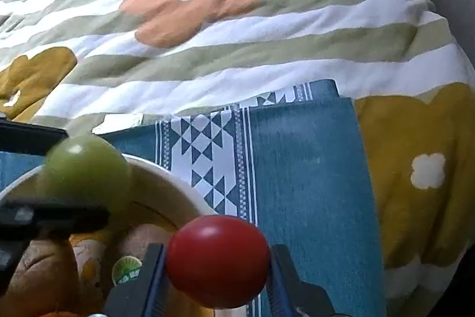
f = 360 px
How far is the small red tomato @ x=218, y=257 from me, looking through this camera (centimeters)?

10.4 cm

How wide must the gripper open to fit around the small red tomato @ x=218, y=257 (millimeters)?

33 mm

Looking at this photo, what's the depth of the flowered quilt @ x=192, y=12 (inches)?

25.2 in

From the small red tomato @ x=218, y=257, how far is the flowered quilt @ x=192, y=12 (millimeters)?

623 mm

